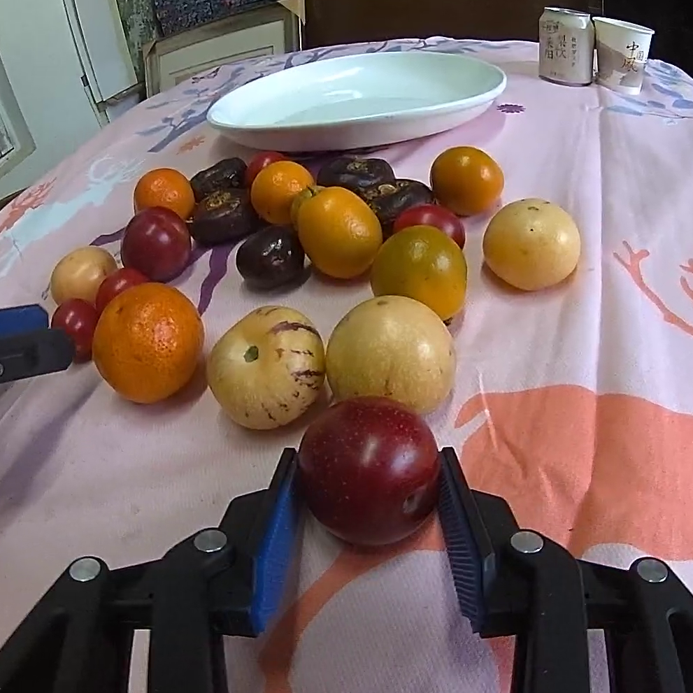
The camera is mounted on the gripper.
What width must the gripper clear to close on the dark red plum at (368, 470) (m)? 0.034
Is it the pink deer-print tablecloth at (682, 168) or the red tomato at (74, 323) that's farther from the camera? pink deer-print tablecloth
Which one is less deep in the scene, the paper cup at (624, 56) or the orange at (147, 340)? orange
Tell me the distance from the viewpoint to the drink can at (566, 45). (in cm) 34.4
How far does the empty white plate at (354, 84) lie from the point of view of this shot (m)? 0.387
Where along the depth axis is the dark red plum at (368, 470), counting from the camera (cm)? 9.7
